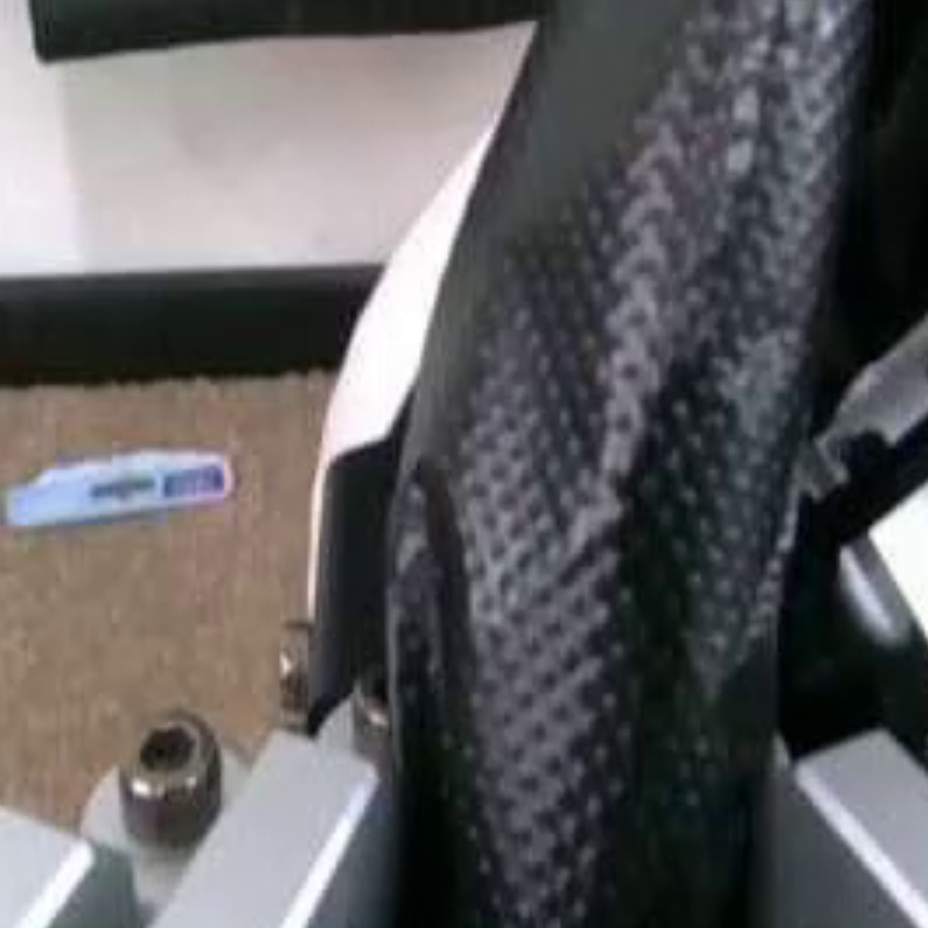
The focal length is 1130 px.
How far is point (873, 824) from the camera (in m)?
0.079
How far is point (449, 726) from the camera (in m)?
0.085
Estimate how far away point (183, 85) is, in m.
0.507
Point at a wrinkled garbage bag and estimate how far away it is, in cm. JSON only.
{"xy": [642, 516], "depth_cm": 7.7}
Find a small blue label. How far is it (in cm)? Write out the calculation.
Pixel: (120, 495)
Edge pixels: (6, 500), (228, 475)
Apparent size = sqrt((228 - 6)^2 + (500 - 475)^2) = 223 px
Actual size: about 10.8 cm
Distance = focal length * actual size / apparent size = 1130 * 10.8 / 223 = 54.7 cm
